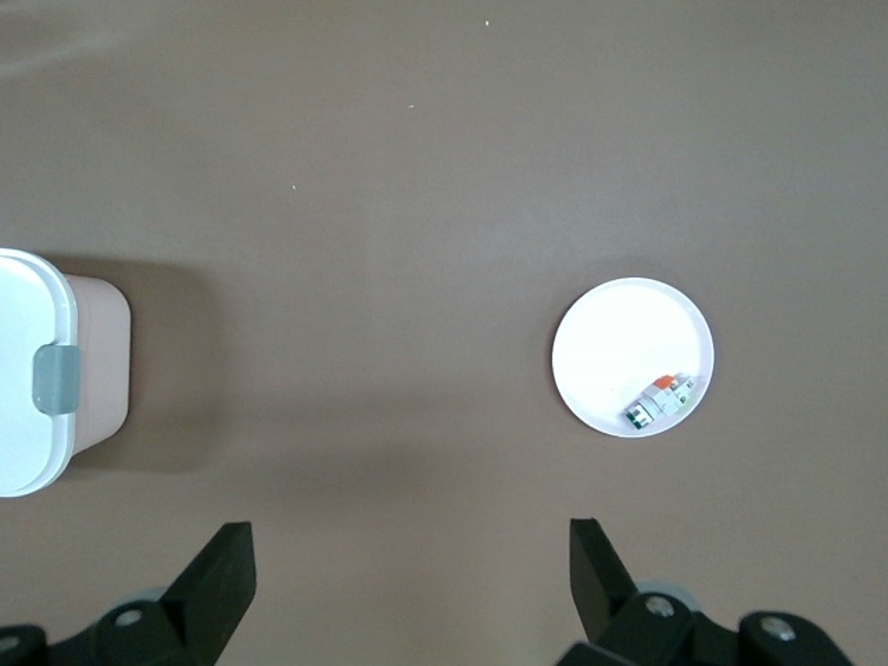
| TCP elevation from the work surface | 479 millimetres. |
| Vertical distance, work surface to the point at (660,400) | 35 millimetres. |
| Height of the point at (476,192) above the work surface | 0 millimetres. |
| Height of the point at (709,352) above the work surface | 17 millimetres. |
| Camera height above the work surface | 638 millimetres. |
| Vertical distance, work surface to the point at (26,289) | 154 millimetres. |
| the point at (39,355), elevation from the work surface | 155 millimetres. |
